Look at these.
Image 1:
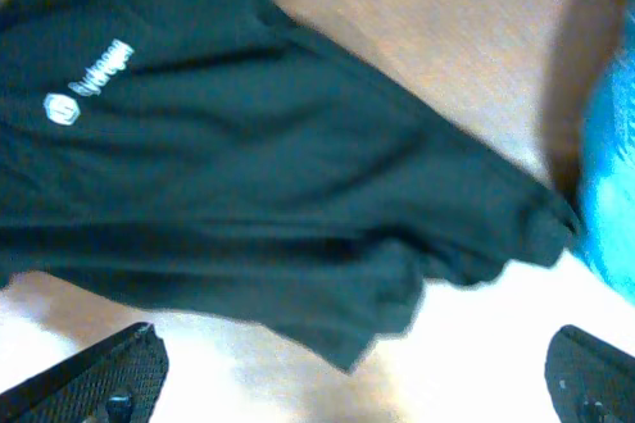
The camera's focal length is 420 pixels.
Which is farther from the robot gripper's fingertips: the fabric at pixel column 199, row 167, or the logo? The logo.
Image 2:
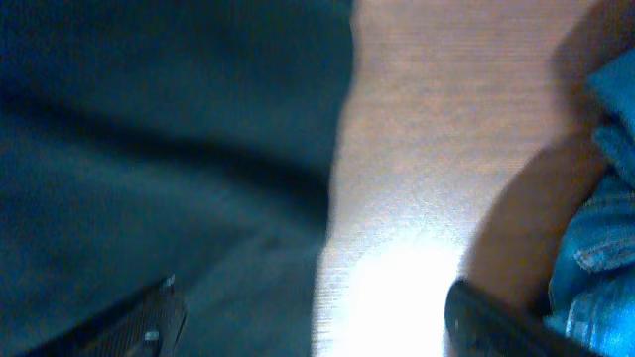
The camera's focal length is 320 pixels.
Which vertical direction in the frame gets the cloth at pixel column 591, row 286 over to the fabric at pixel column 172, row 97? Up.
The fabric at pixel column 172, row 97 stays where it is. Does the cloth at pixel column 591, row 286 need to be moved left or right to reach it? Left.
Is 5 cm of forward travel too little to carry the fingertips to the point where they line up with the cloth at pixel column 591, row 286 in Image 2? Yes.
